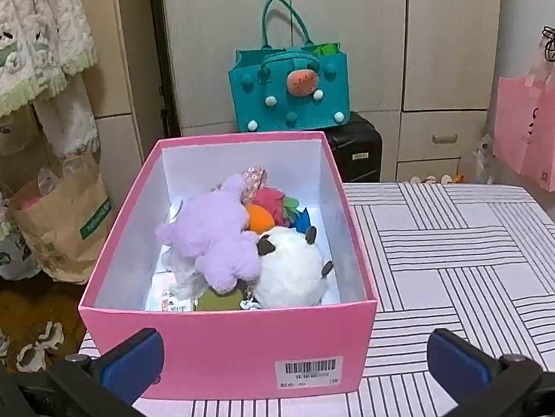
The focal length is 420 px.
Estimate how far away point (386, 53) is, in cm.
116.7
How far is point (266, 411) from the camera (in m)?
0.314
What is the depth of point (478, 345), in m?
0.360
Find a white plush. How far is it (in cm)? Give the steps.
Pixel: (293, 275)
Edge pixels: (261, 267), (331, 268)
Size in pixels = sqrt((331 - 261)^2 + (268 - 267)^2) = 70 px
Actual size ≈ 6.6 cm
Depth = focal length * actual size / size in pixels = 420 * 6.6 / 70 = 39.6 cm
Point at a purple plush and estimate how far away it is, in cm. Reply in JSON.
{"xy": [207, 232], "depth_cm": 37.3}
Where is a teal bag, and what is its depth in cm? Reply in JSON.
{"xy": [281, 89], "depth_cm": 100.2}
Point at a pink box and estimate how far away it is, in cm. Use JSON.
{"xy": [219, 355], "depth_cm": 28.1}
